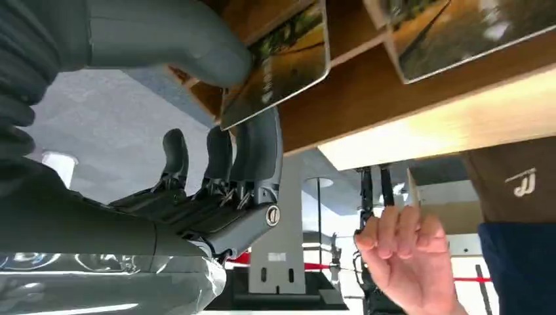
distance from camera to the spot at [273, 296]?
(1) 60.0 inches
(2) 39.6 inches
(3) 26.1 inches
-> (2) 39.6 inches
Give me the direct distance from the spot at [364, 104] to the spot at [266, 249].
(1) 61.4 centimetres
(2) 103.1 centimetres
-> (2) 103.1 centimetres
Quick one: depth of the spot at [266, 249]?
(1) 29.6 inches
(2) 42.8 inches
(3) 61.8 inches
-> (2) 42.8 inches
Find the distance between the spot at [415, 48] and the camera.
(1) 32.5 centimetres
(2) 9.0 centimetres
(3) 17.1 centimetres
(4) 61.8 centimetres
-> (2) 9.0 centimetres
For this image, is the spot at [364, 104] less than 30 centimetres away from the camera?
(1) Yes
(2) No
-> (1) Yes
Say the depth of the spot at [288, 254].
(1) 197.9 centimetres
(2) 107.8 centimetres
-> (2) 107.8 centimetres
